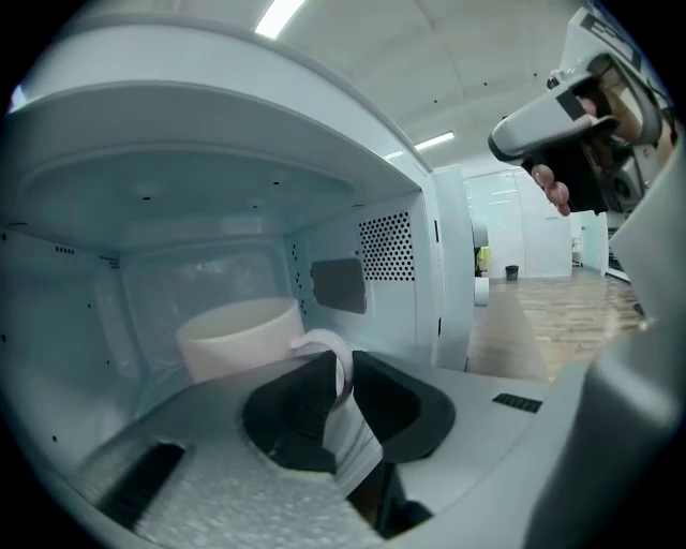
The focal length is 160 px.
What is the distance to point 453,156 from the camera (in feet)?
9.47

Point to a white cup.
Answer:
[241, 336]

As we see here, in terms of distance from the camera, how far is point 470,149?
267.0cm
